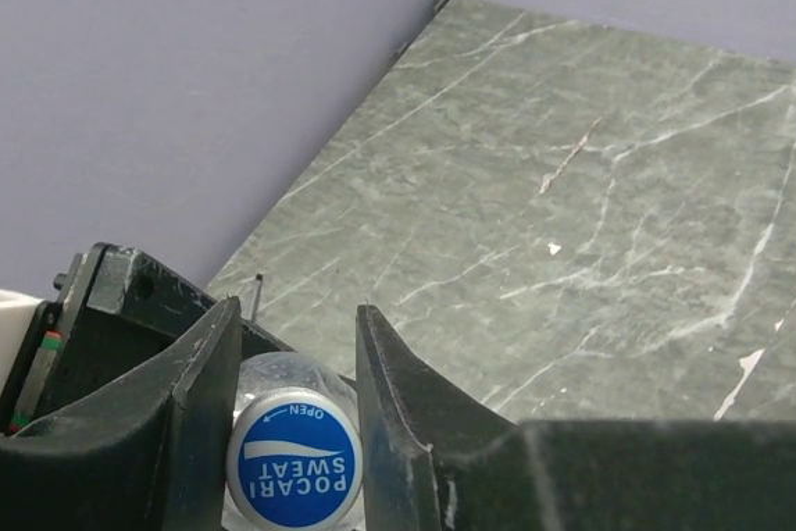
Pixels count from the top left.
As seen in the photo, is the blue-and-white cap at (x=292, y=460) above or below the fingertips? The blue-and-white cap at (x=292, y=460) appears below the fingertips in the photo.
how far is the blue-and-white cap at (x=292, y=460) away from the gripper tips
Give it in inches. 1.5 inches away.
